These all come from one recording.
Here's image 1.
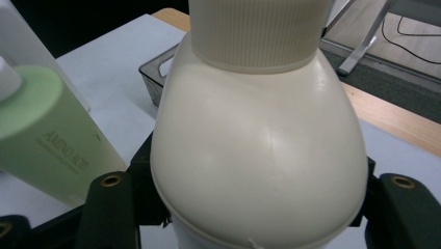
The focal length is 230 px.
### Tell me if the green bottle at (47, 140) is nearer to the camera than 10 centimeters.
Nope.

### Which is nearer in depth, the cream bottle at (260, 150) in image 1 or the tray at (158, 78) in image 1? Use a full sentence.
Comparing how far the cream bottle at (260, 150) in image 1 and the tray at (158, 78) in image 1 are from the camera, the nearer is the cream bottle.

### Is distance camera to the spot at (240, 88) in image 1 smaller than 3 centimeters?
Nope.

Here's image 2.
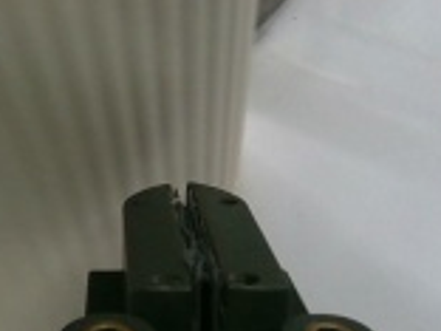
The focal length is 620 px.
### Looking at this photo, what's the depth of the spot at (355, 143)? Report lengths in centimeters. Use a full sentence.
Relative to the camera, the spot at (355, 143) sits at a depth of 16.5 centimeters.

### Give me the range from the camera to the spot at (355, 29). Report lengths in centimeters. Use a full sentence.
In this image, the depth of the spot at (355, 29) is roughly 18.8 centimeters.

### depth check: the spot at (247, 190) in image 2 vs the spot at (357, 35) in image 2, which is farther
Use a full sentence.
Of the spot at (247, 190) in image 2 and the spot at (357, 35) in image 2, the one farther from the camera is the spot at (357, 35) in image 2.

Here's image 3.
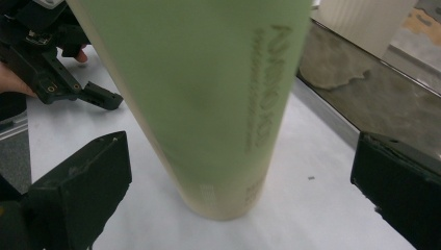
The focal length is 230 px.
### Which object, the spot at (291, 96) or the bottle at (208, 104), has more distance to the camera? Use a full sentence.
Between the spot at (291, 96) and the bottle at (208, 104), the more distant from the lens is the spot at (291, 96).

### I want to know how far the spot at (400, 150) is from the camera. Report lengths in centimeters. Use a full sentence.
The camera sees the spot at (400, 150) at a depth of 7.2 centimeters.

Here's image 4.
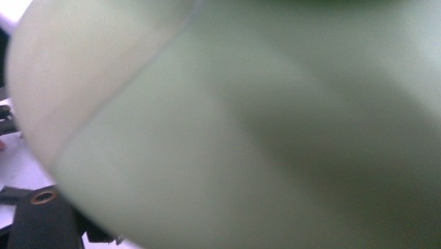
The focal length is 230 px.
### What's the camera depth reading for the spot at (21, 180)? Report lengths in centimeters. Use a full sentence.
Measured from the camera, the spot at (21, 180) is 28.7 centimeters away.

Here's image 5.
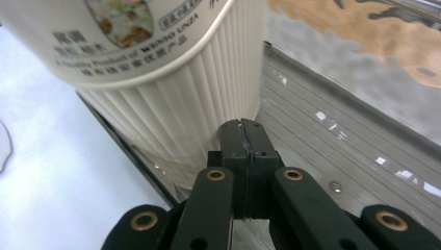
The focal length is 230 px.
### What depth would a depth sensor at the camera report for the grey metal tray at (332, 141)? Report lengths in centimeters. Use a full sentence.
From the lens, the grey metal tray at (332, 141) is about 16.5 centimeters away.

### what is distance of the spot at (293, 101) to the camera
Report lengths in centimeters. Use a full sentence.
Measured from the camera, the spot at (293, 101) is 18.4 centimeters away.

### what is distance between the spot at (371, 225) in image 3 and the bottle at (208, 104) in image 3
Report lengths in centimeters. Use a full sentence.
A straight line from the spot at (371, 225) in image 3 to the bottle at (208, 104) in image 3 would be 18.3 centimeters long.

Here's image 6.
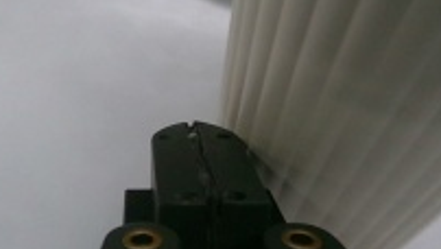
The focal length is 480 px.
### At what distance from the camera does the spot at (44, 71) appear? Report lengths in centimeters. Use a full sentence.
The estimated depth of the spot at (44, 71) from the camera is 17.3 centimeters.

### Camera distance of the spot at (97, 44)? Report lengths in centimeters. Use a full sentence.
The distance from the camera to the spot at (97, 44) is 18.3 centimeters.

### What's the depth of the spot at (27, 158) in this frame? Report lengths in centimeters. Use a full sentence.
The z-distance from the camera to the spot at (27, 158) is 15.2 centimeters.

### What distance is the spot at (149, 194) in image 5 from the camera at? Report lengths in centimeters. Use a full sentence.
From where the picture was taken, the spot at (149, 194) in image 5 is about 16.0 centimeters away.

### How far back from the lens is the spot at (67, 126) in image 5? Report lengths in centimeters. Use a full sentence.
Relative to the camera, the spot at (67, 126) in image 5 sits at a depth of 19.6 centimeters.

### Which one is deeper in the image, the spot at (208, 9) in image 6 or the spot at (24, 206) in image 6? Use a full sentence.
Of the spot at (24, 206) in image 6 and the spot at (208, 9) in image 6, the more remote from the camera is the spot at (208, 9) in image 6.

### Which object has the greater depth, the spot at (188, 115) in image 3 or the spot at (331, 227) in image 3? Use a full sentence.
For the spot at (188, 115) in image 3 versus the spot at (331, 227) in image 3, the deeper object is the spot at (331, 227) in image 3.

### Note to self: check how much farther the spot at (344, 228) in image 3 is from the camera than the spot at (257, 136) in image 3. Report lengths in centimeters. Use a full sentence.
Seen from the camera, the spot at (344, 228) in image 3 lies further off than the spot at (257, 136) in image 3 by about 8.2 centimeters.

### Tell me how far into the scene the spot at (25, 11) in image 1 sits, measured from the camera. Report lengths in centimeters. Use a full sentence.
The range from the camera to the spot at (25, 11) in image 1 is 111.3 centimeters.

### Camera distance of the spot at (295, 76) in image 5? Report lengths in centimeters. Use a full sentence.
The camera is separated from the spot at (295, 76) in image 5 by 19.5 centimeters.

